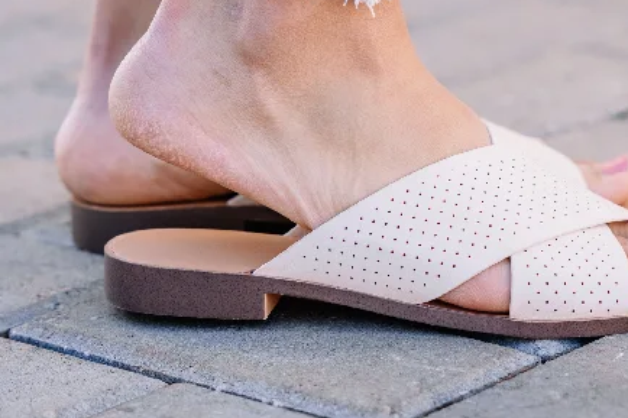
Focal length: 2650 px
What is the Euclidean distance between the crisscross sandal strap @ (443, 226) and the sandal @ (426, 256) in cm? 1.5 centimeters
